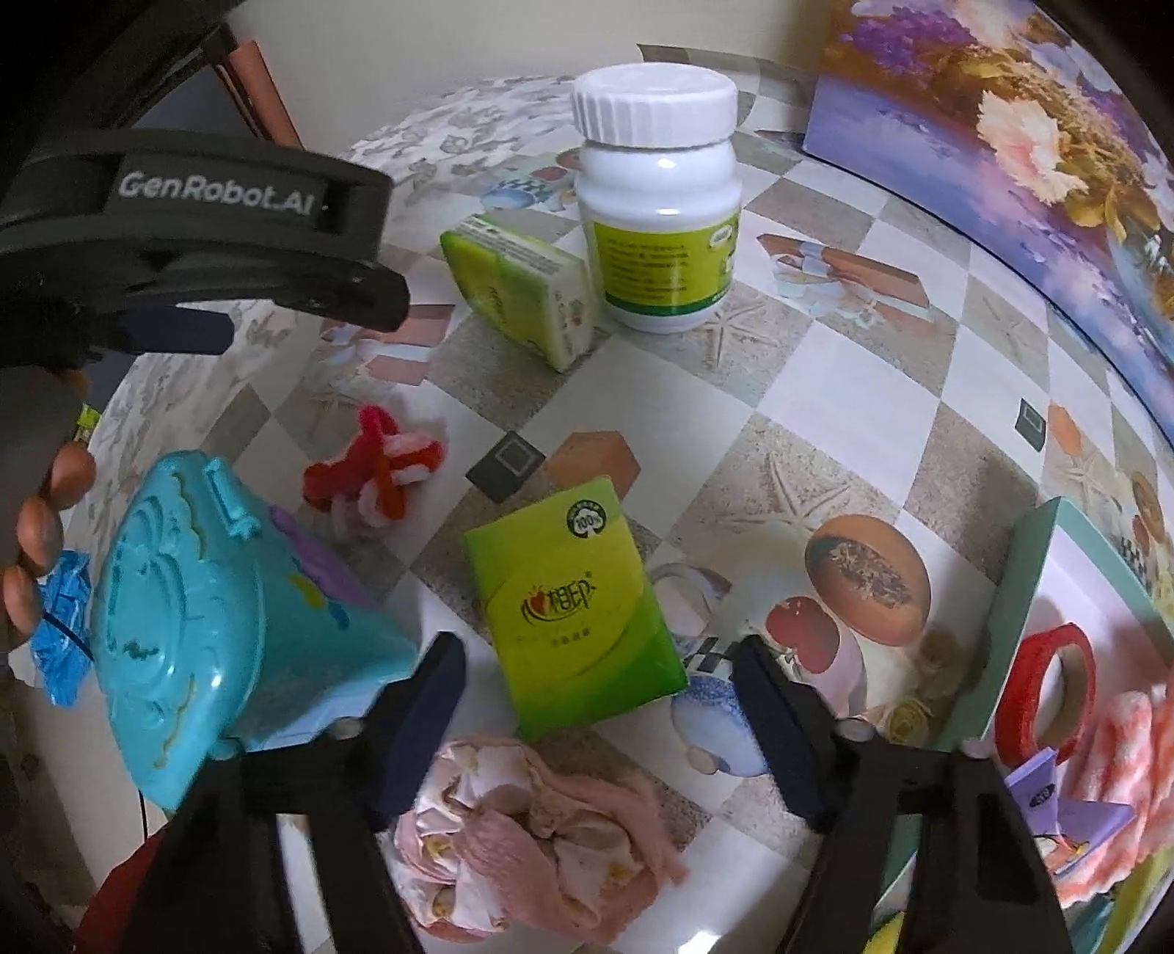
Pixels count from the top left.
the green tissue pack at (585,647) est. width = 4.4 cm
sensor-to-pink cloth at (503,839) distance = 9.4 cm
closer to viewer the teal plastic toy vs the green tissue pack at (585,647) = the teal plastic toy
